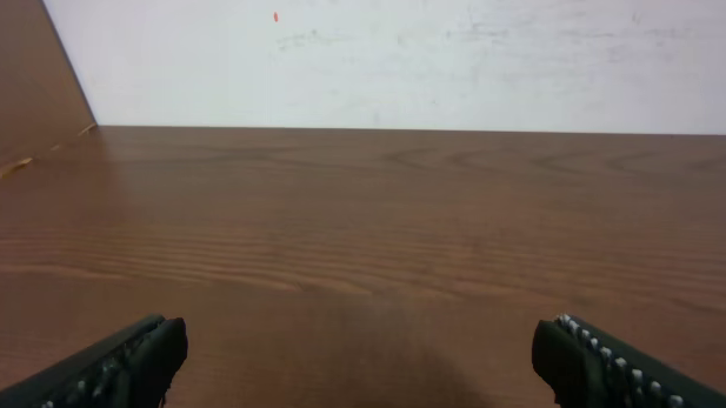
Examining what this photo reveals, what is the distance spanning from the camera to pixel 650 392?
0.06 metres

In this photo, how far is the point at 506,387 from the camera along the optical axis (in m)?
0.25

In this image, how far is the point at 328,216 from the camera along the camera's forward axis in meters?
0.40

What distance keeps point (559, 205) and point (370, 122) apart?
281mm

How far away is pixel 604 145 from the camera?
1.688 feet

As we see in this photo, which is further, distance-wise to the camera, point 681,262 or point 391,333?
point 681,262

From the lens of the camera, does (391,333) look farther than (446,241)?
No

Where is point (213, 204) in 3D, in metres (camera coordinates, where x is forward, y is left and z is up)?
(0.430, 0.169, 0.000)

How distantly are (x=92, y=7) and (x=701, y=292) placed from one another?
2.493ft

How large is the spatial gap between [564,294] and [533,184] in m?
0.17

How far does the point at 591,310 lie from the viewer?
11.58 inches

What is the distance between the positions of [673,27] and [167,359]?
2.056 feet

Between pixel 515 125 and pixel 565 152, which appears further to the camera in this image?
pixel 515 125

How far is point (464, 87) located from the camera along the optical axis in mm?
526

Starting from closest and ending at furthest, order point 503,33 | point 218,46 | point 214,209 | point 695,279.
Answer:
point 695,279 → point 214,209 → point 503,33 → point 218,46

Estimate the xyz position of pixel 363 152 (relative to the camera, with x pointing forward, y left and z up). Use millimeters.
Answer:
(519, 0, 70)

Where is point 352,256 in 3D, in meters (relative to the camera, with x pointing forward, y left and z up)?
(0.350, 0.010, -0.048)

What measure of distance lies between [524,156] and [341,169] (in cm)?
23.9

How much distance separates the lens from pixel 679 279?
320mm

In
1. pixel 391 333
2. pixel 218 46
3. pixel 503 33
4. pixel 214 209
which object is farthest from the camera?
pixel 218 46

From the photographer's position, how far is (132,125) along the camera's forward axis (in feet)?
2.00

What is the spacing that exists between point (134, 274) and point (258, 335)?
141 millimetres

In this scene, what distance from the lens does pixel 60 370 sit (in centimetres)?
6.5
